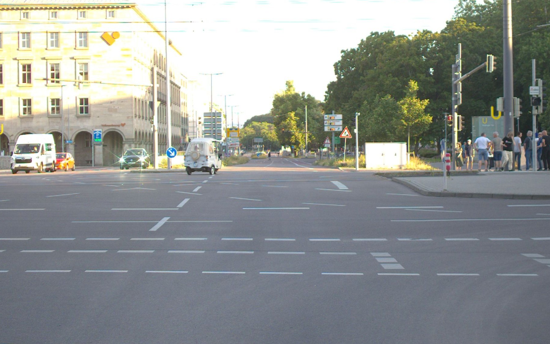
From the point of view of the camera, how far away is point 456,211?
71.3 ft

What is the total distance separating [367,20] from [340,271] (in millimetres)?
24631

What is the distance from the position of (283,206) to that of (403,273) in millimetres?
11200

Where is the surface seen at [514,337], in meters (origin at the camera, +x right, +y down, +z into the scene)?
(1.98, 1.36, 8.60)

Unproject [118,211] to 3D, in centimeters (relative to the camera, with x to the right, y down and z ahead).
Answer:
(-335, 84, 2231)

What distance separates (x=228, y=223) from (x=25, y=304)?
368 inches

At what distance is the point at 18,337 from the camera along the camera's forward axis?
330 inches

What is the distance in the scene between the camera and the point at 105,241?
16249 mm

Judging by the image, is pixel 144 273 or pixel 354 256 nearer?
pixel 144 273

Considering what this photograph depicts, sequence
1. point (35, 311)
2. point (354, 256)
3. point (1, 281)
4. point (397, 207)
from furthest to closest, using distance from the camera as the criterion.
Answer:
point (397, 207), point (354, 256), point (1, 281), point (35, 311)

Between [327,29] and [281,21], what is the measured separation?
3.60 meters

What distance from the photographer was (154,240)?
53.5 ft

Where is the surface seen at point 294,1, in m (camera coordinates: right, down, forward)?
(0.74, -6.37, 39.10)

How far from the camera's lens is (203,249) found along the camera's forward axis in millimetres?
15031

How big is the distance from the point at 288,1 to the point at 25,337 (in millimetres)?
31706

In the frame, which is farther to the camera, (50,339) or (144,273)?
(144,273)

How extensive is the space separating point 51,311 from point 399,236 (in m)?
8.32

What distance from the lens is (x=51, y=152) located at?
70.6 metres

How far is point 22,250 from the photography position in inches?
584

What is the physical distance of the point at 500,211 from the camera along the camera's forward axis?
2149 cm

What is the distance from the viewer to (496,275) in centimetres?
1239

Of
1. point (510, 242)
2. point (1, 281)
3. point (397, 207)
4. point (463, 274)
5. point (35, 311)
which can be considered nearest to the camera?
point (35, 311)

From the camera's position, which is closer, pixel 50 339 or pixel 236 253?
pixel 50 339
